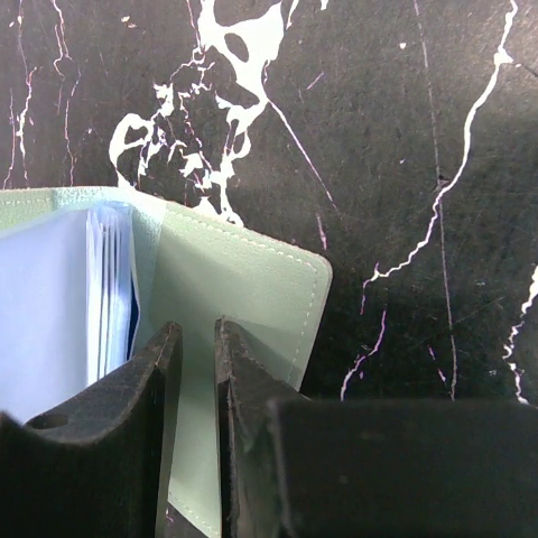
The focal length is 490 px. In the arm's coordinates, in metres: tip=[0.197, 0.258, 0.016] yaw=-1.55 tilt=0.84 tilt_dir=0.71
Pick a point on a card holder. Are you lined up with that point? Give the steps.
Card holder: at (215, 271)
Going straight down, the gripper lands at: (209, 324)
Offset right in the image: about 0.002 m
Offset up in the image: about 0.017 m
Image right, in the arm's axes = (cos(yaw), sin(yaw)) = (cos(-1.55), sin(-1.55)) = (0.021, -1.000)
Image up, in the arm's axes = (-sin(yaw), cos(yaw)) = (1.000, 0.021)
Move = offset right * image right + offset up * image up = 0.002 * (0.021, -1.000) + 0.017 * (1.000, 0.021) = (0.017, -0.002) m
Target = tip + move = (0.197, 0.258) + (0.017, -0.002) = (0.214, 0.256) m
Length of the move = sqrt(0.017^2 + (-0.002)^2) = 0.017 m
Lined up (within 0.02 m)? 0.017 < 0.02, so yes
